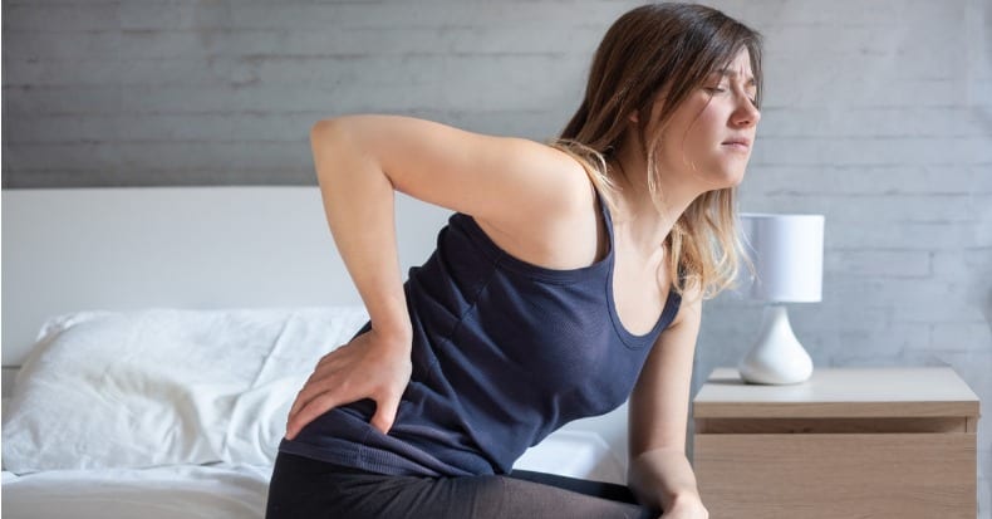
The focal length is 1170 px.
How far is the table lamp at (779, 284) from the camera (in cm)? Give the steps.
Opposite edges: (783, 214), (780, 385)
Physical size ≈ 39.9 cm
Apparent size = √((783 - 780)² + (385 - 214)²) = 171 px
Distance from the camera = focal length · physical size / apparent size = 1170 · 39.9 / 171 = 273.0 cm
